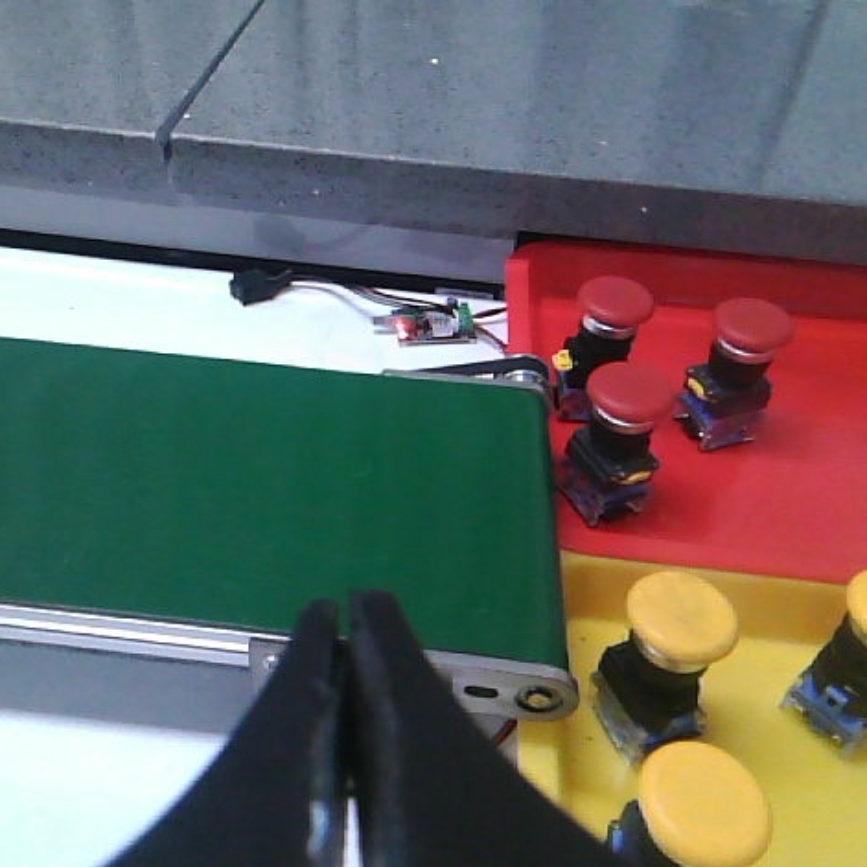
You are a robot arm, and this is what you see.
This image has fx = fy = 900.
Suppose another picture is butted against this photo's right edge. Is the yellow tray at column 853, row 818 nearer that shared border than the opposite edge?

yes

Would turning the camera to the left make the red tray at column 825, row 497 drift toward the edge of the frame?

yes

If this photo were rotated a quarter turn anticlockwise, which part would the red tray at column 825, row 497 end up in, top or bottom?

top

